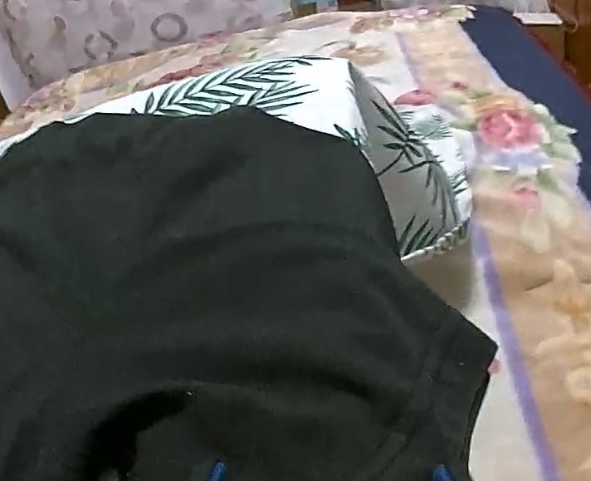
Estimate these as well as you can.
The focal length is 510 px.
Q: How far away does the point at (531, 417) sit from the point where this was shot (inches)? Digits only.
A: 14.7
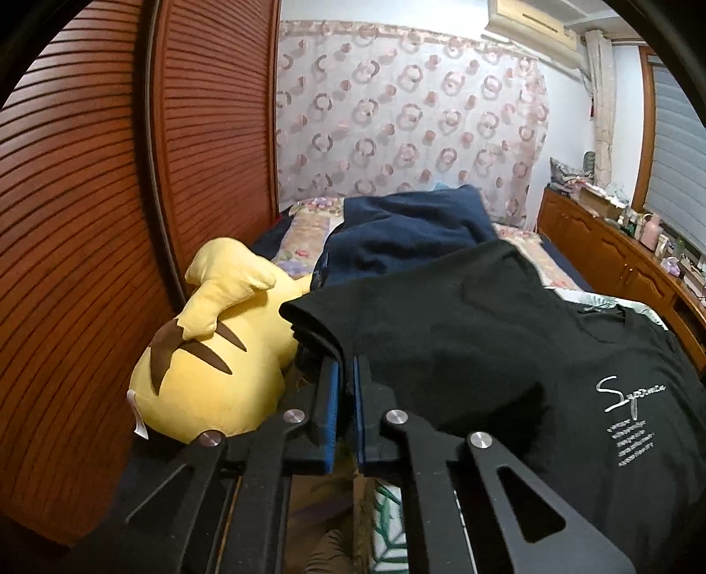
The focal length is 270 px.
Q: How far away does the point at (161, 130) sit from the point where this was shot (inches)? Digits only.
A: 14.2
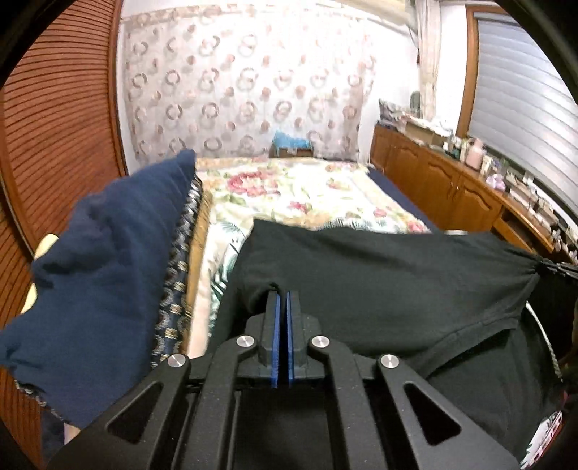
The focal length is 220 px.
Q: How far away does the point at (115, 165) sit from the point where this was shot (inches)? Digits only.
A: 30.7
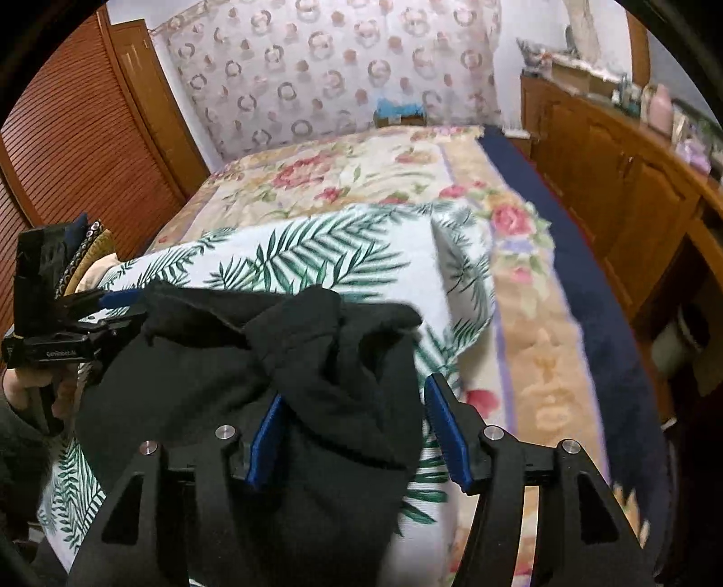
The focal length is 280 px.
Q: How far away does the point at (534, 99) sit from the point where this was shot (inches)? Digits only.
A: 44.2
